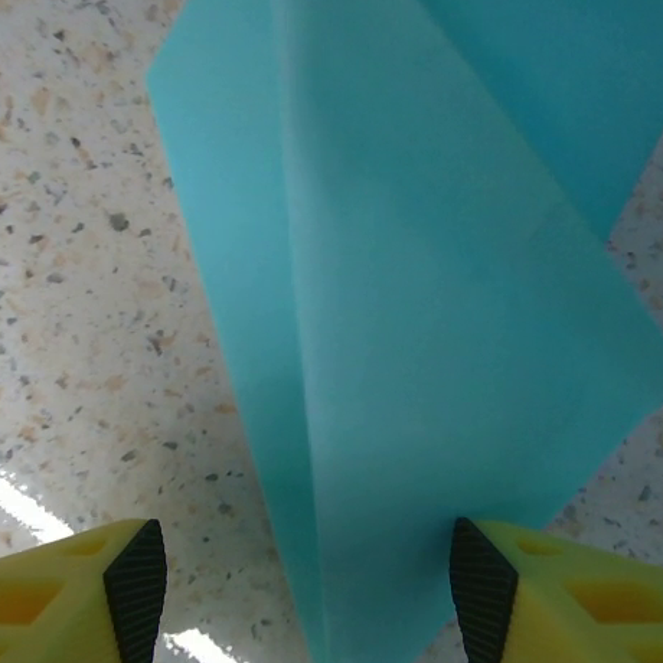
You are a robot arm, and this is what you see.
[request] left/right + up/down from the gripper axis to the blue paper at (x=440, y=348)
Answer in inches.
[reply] right: 1.0 inches, up: 0.9 inches
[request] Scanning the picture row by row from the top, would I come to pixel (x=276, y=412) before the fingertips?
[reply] yes
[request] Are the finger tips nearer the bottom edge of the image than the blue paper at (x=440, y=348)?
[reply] yes
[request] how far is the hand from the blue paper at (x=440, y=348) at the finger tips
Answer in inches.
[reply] around 1.8 inches
